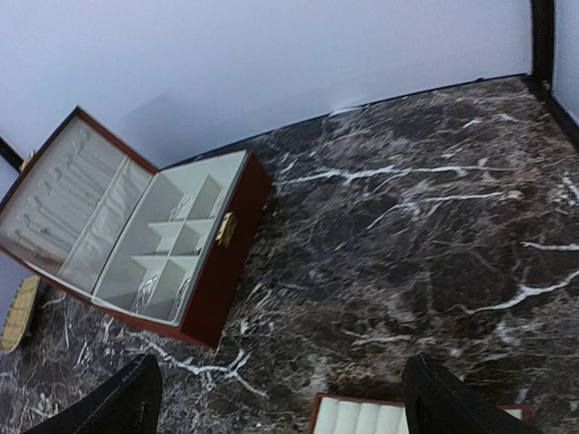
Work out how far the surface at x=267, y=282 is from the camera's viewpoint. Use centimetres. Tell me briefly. From where the picture was taken, the surface at x=267, y=282 is about 32 centimetres away.
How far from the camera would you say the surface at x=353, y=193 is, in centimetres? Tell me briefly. Measured from the camera, the surface at x=353, y=193 is 34 centimetres away.
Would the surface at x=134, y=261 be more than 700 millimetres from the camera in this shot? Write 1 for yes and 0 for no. 0
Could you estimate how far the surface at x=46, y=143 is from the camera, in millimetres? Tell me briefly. The camera is separated from the surface at x=46, y=143 by 337 millimetres.
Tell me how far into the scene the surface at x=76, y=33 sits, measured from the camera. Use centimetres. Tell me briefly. The surface at x=76, y=33 lies at roughly 40 centimetres from the camera.
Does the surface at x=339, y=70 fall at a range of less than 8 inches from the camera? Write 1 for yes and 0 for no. 0
